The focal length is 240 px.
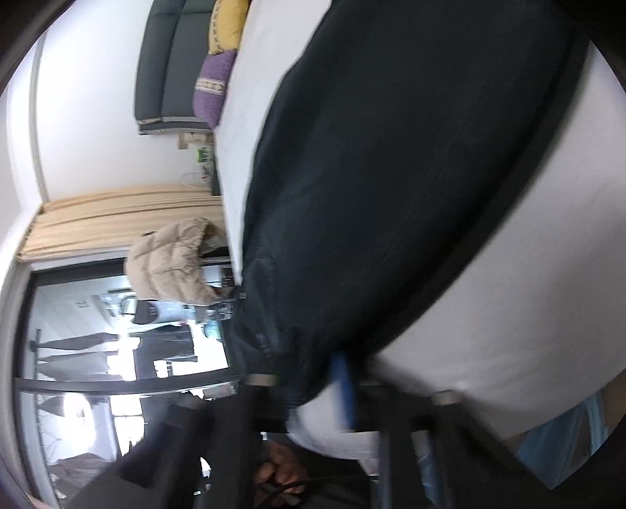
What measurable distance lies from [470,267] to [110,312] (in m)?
2.737

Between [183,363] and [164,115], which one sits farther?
[183,363]

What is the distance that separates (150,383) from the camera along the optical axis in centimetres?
102.0

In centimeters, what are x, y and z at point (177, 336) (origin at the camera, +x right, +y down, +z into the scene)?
(-139.7, 64.7, 217.7)

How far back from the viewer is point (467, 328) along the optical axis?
2.92 inches

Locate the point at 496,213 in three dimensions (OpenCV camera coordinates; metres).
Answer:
(0.061, -0.020, 0.061)

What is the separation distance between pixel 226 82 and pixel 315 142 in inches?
43.29

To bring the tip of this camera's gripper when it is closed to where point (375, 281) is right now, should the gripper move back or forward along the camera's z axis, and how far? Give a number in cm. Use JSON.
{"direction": "back", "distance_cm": 2.6}

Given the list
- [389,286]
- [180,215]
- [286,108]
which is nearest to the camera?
[389,286]

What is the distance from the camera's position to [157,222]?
1.504 metres

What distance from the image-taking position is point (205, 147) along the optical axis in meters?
1.684

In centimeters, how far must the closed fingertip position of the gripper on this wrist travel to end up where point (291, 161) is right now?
12.3

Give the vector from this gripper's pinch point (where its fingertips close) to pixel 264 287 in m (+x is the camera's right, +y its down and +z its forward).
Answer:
(-0.043, -0.025, 0.083)

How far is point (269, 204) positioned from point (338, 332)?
129mm

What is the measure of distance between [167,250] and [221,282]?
52.6 cm

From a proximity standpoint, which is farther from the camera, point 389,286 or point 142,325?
point 142,325

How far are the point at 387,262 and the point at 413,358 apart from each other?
0.146 feet

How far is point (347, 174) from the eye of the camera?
4.59 inches

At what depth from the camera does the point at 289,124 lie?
15.0cm

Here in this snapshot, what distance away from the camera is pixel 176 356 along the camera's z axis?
2.126 m

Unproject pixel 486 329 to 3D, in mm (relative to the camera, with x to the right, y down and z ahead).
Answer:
(61, 20, 67)

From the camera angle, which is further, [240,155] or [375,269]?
[240,155]

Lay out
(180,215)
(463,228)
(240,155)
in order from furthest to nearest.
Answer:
(180,215), (240,155), (463,228)

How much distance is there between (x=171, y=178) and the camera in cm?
182.5

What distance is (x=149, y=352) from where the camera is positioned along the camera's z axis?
6.518 feet

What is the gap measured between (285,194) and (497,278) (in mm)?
151

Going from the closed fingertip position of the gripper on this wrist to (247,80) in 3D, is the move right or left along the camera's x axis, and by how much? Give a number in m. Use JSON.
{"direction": "left", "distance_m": 0.163}
